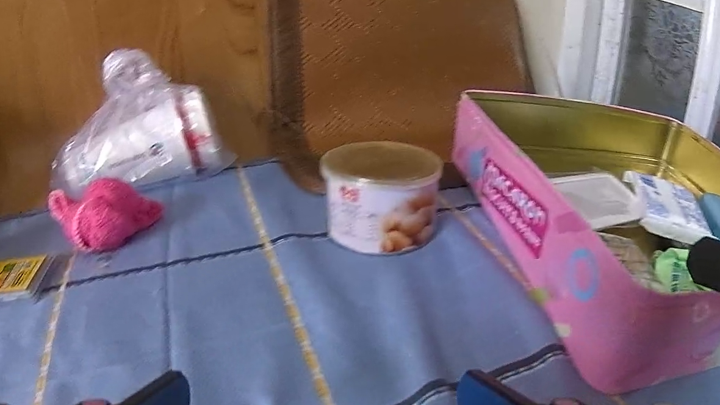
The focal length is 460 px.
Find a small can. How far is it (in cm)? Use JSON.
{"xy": [381, 187], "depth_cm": 28.2}
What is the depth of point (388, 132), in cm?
51.4
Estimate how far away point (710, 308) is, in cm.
17.0
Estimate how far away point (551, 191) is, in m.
0.241
